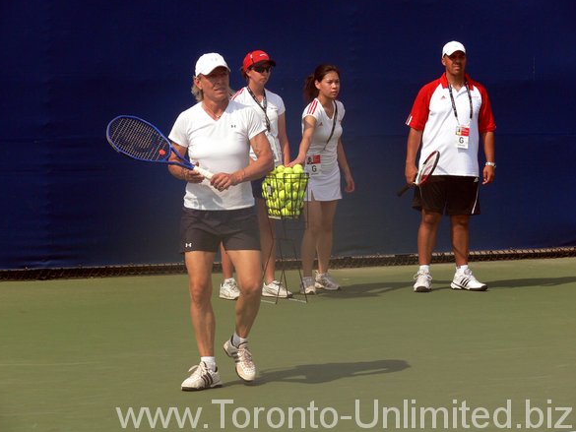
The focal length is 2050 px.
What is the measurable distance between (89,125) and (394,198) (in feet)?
9.66

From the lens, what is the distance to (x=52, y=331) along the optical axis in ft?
43.2

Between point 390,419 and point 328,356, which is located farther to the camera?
point 328,356

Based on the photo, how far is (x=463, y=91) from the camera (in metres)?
15.5

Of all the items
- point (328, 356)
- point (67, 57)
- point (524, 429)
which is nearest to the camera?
point (524, 429)

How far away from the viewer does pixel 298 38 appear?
17569mm

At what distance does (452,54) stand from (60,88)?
133 inches

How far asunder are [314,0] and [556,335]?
19.3ft

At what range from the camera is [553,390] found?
9.93m

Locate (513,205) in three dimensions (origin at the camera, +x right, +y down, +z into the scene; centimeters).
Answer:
(204, -10, 1853)

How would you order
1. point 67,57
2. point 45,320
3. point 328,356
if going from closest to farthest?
1. point 328,356
2. point 45,320
3. point 67,57

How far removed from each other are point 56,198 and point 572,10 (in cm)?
511

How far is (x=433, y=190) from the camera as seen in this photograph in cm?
1573

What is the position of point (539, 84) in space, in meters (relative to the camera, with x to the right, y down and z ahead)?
(2.27, -1.19, 18.49)

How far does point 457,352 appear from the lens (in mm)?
11594

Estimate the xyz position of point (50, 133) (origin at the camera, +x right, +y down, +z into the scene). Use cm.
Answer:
(-194, -68, 1674)

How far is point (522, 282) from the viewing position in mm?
16508

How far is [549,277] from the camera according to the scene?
16945 millimetres

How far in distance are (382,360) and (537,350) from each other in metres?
0.97

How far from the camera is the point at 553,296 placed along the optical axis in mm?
15210

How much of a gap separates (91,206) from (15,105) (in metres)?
1.07

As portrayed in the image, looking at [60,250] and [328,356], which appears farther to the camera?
[60,250]
